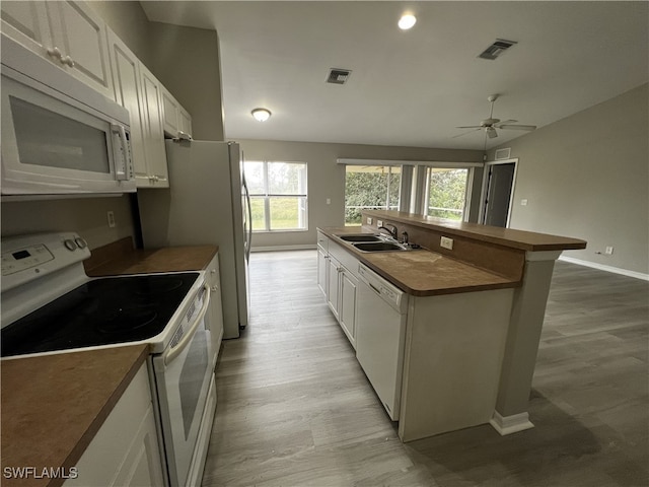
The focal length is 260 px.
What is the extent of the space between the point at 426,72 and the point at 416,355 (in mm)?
3713

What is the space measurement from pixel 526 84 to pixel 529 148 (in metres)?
2.59

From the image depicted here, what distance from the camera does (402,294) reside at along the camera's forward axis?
1.33 m

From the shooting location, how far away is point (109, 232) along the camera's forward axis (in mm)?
1851

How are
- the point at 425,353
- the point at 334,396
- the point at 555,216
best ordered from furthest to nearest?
the point at 555,216 → the point at 334,396 → the point at 425,353

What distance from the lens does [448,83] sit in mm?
3816

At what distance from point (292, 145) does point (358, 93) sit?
6.90ft

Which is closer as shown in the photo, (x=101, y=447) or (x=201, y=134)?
(x=101, y=447)

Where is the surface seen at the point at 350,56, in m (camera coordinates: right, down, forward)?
(0.31, -2.23, 3.14)

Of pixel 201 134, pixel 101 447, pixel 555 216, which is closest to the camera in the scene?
pixel 101 447

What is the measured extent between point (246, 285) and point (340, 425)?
4.95 ft

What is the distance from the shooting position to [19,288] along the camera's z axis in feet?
3.31

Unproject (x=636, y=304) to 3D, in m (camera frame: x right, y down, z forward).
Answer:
(3.86, 0.76, 3.26)

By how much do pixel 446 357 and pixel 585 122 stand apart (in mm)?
6167

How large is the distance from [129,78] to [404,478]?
2.65m

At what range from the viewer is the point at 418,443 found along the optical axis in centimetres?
147

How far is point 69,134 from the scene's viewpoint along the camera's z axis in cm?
88

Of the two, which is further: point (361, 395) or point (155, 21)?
point (155, 21)

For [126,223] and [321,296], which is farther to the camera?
[321,296]

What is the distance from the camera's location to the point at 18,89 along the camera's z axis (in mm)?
666

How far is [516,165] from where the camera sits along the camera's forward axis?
6316mm

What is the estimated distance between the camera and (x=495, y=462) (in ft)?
4.50

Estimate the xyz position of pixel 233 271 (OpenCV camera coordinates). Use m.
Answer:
(-0.83, 0.26, 2.42)
